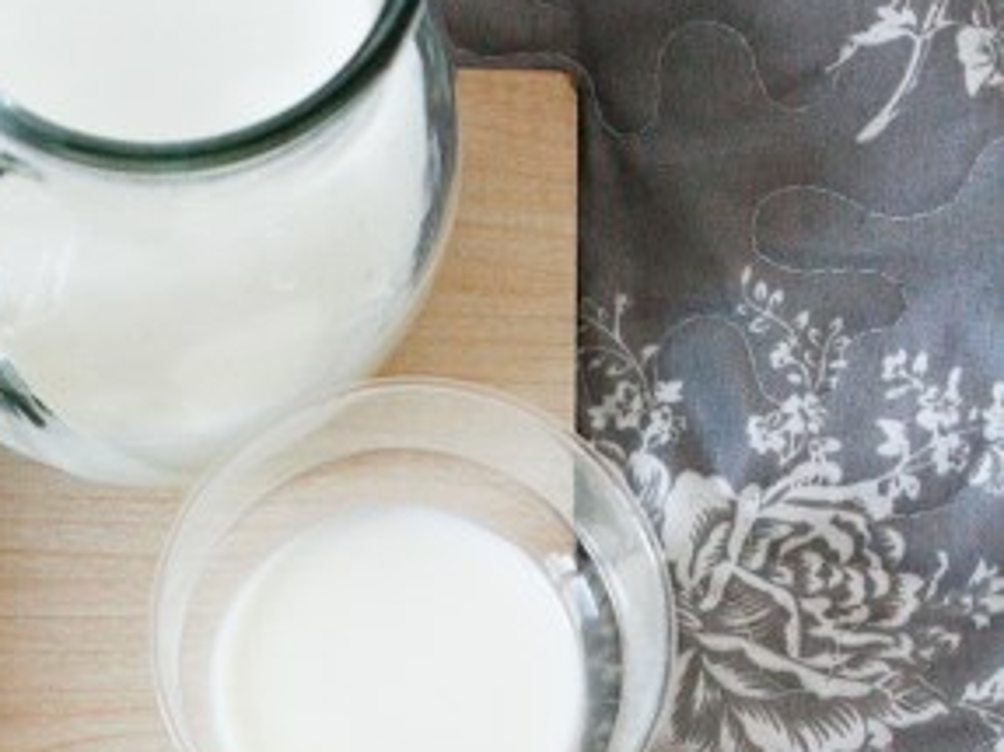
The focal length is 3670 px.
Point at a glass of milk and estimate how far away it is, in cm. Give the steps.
Location: (414, 634)
Endpoints: (155, 613), (669, 652)
Span in pixels = sqrt((669 - 155)**2 + (652 - 613)**2) = 515 px
Real span ~ 8.8 cm
Distance = focal length * real span / span in pixels = 3670 * 8.8 / 515 = 62.7 cm
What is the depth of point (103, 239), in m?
0.529
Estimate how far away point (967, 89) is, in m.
0.658
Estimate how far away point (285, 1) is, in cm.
54.5
